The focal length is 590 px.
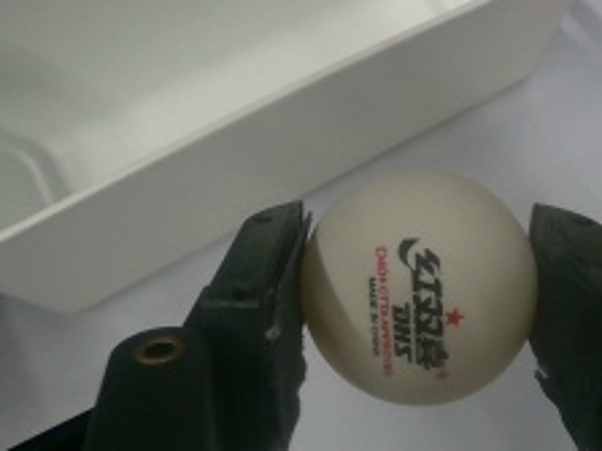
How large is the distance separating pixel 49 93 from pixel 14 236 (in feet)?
0.378

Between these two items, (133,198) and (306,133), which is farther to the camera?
(306,133)

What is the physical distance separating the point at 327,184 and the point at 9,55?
0.474 feet

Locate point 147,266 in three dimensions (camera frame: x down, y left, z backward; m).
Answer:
(0.017, 0.065, -0.259)

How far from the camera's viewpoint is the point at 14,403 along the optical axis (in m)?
0.260

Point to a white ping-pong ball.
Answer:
(422,290)

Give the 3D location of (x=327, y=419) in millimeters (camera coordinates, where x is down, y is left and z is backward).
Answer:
(81, -12, -245)

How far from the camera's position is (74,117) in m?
0.295

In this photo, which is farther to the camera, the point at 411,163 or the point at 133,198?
the point at 411,163

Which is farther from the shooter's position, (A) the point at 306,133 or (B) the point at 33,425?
(B) the point at 33,425

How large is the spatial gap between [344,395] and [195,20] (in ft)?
0.601

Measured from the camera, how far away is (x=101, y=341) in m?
0.266

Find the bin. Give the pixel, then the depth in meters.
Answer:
(327, 125), 0.226 meters

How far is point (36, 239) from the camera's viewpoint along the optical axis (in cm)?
19.1

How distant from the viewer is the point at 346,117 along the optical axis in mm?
228

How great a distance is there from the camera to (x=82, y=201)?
186mm

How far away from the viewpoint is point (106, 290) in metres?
0.258

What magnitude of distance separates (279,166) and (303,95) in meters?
0.044

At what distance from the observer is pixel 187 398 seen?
6.4cm
